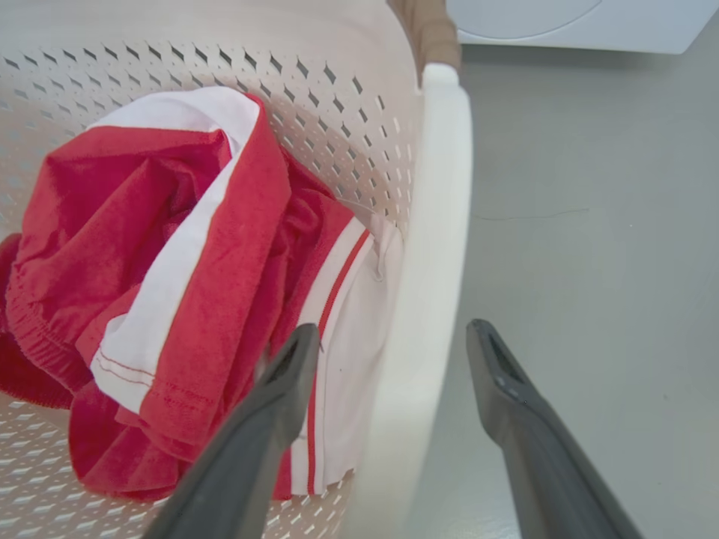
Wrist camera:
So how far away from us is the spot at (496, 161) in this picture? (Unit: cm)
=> approximately 21.6 centimeters
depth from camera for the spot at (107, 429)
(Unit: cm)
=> approximately 17.4 centimeters
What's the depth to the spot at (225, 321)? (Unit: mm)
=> approximately 145 millimeters
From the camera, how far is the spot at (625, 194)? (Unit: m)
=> approximately 0.197 meters
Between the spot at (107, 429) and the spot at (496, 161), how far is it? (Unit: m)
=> approximately 0.245 meters
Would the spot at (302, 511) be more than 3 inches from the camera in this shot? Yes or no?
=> yes
